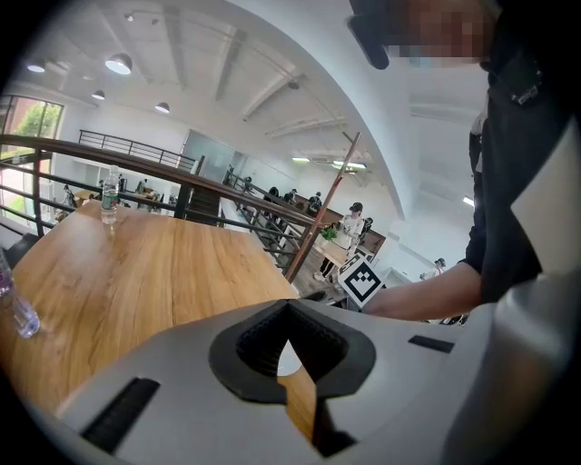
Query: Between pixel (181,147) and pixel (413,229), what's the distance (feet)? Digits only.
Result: 24.8
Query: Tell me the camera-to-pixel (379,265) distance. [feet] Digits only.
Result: 11.2
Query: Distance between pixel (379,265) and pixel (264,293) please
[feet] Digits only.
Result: 13.3
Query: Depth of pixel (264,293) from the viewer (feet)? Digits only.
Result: 1.6
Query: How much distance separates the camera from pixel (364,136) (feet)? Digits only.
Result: 3.9
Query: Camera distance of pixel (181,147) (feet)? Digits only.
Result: 11.5
